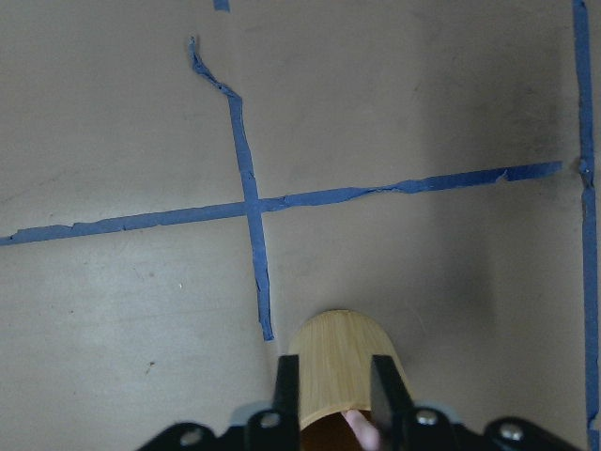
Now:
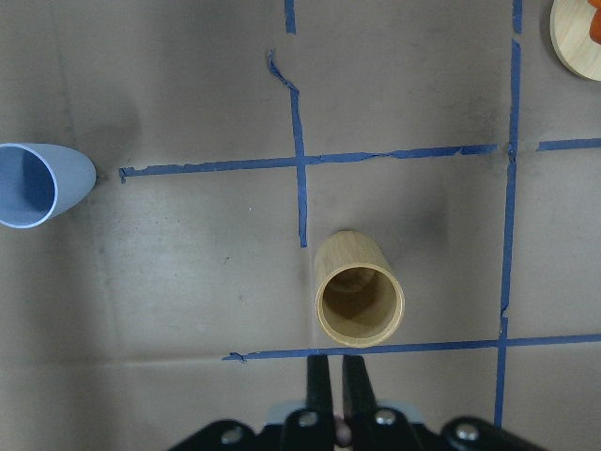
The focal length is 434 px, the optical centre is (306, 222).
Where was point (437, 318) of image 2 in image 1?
hidden
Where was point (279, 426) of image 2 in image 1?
on the gripper
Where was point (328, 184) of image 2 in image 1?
[299, 240]
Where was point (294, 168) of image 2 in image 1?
[244, 219]
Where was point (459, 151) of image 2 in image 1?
[503, 176]
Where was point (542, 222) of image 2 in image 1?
out of view
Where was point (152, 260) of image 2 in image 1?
[37, 374]
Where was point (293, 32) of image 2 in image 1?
[225, 8]
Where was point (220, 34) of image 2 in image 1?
[112, 19]
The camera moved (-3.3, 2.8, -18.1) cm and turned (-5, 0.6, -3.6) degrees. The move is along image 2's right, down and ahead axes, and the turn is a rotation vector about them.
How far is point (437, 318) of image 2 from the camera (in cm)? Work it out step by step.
Same point in image 1: hidden, so can't triangulate
Depth by eye ≈ 53.1 cm
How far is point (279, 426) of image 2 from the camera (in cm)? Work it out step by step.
Same point in image 1: it moves with the camera, so can't triangulate
Depth by eye ≈ 11.6 cm
